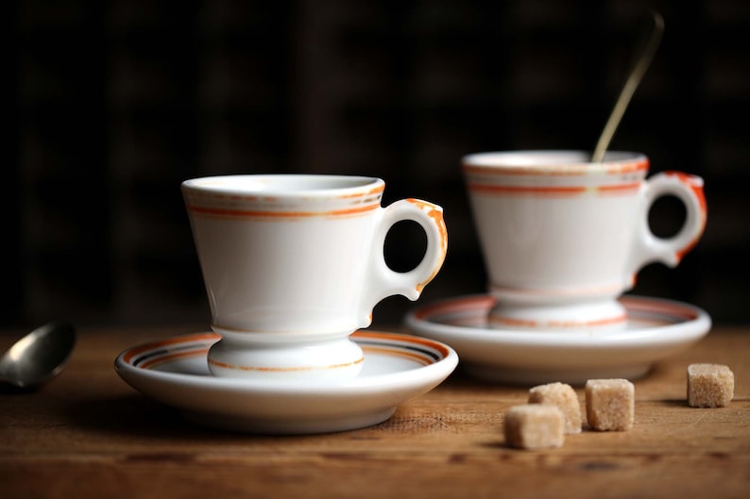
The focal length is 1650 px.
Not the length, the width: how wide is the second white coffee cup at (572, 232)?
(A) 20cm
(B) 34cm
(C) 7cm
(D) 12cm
C
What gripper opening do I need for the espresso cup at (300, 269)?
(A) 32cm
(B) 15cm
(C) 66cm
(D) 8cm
D
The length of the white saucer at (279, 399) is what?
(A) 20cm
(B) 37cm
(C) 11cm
C
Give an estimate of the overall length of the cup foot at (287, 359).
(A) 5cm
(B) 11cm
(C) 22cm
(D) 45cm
A
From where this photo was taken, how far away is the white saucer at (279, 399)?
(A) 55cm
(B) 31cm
A
